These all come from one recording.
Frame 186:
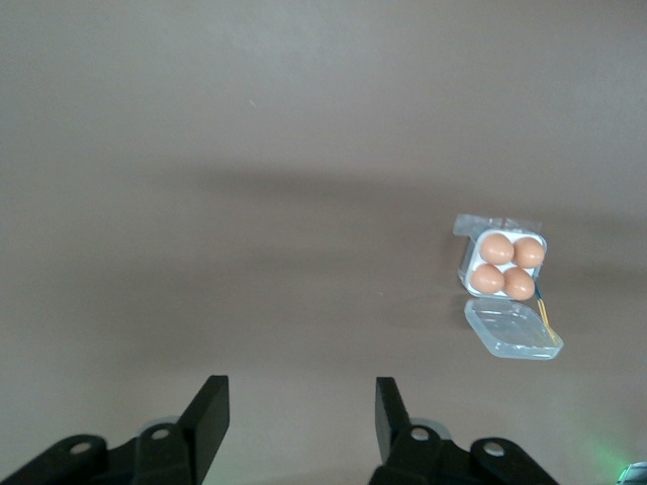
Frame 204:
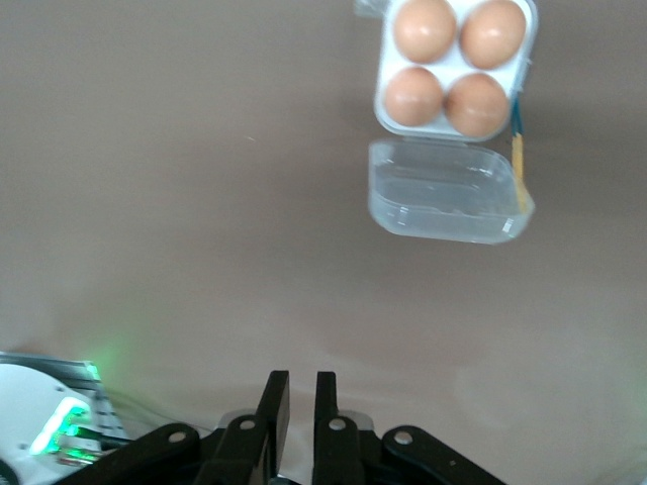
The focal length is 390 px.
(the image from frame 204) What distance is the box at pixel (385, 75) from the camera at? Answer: About 11.4 inches
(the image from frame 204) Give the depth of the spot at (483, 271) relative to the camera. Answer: About 16.2 inches
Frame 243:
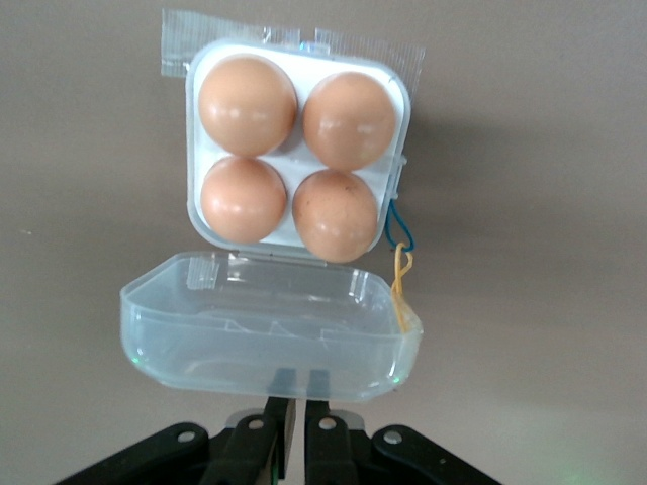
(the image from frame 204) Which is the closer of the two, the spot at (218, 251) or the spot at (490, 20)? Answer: The spot at (490, 20)
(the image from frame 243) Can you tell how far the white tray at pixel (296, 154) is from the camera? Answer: About 7.5 inches
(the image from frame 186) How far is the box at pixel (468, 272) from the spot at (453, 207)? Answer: About 3.7 inches
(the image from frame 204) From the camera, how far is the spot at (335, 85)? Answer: About 12.8 inches
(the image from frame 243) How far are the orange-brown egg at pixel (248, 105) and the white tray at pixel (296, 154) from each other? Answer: About 1.4 inches
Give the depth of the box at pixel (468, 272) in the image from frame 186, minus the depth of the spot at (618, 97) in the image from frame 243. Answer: 13.0 inches
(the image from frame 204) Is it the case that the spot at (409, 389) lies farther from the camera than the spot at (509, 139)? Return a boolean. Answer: True
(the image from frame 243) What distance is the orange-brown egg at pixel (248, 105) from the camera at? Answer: About 6.4 inches
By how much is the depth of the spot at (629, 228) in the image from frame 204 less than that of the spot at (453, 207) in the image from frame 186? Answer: 6.4 inches
